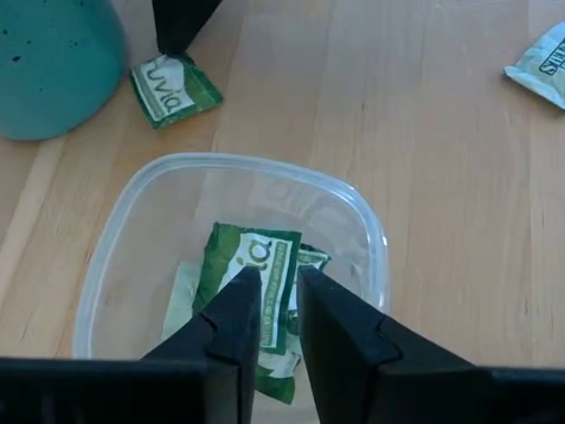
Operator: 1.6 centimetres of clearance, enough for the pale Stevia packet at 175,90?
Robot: nope
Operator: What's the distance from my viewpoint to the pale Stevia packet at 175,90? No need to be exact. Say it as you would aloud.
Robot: twenty centimetres
